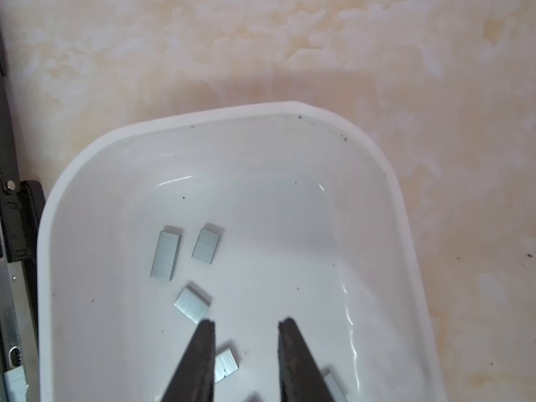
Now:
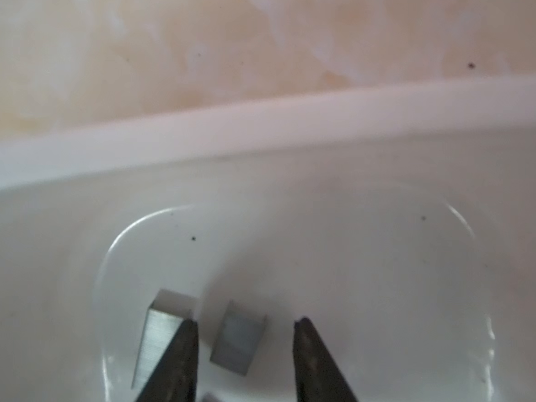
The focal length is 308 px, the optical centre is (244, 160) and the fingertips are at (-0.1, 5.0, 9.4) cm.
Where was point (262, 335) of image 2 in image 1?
[218, 243]
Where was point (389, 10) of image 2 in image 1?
[273, 90]
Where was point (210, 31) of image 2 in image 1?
[191, 100]
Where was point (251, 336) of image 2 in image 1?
[212, 243]
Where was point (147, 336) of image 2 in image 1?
[160, 246]
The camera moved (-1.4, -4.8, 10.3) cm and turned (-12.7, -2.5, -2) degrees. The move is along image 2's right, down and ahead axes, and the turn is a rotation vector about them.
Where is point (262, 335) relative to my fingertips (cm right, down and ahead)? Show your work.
Match in image 1: (218, 243)
Lens distortion: small
Without the rotation = (218, 243) rotated by (12.7, 2.5, 2) degrees = (231, 172)
Parallax in y = 172 − 335 = -163 px
Pixels from centre = 172 − 160 = 12 px
Depth = (focal length × move down − pixels from centre × move ahead) ÷ parallax = (308 × (-4.8) − 12 × 10.3) ÷ (-163) = (-1478.4 − 123.6) ÷ (-163) = -1602 ÷ (-163) = 9.8 cm
Right of the camera ≈ 0.6 cm
Down from the camera ≈ 5.2 cm
From the fingertips = (right, down, depth) − fingertips = (0.6, 5.2, 9.8) − (-0.1, 5.0, 9.4) = (0.7, 0.2, 0.4) cm
If I closed now, would that point be between the fingertips? yes
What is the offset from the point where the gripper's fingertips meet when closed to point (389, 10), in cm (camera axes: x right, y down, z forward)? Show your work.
Match in image 1: (273, 90)
Lens distortion: small
Without the rotation = (273, 90) rotated by (12.7, 2.5, 2) degrees = (293, 14)
Parallax in x = 293 − 389 = -96 px
Pixels from centre = 293 − 244 = 49 px
Depth = (focal length × move right − pixels from centre × move ahead) ÷ parallax = (308 × (-1.4) − 49 × 10.3) ÷ (-96) = (-431.2 − 504.7) ÷ (-96) = -935.9 ÷ (-96) = 9.7 cm
Right of the camera ≈ 4.6 cm
Down from the camera ≈ -4.5 cm
From the fingertips = (right, down, depth) − fingertips = (4.6, -4.5, 9.7) − (-0.1, 5.0, 9.4) = (4.7, -9.5, 0.3) cm
If I closed now, would that point be between the fingertips? no
